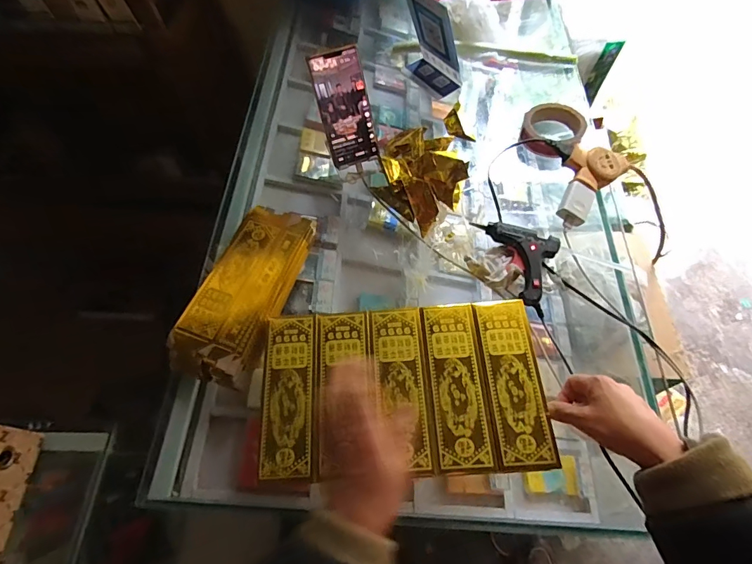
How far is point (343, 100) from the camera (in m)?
0.624
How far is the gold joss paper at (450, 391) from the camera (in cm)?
48.6
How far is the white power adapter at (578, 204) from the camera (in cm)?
61.3
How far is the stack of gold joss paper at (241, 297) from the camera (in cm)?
59.0
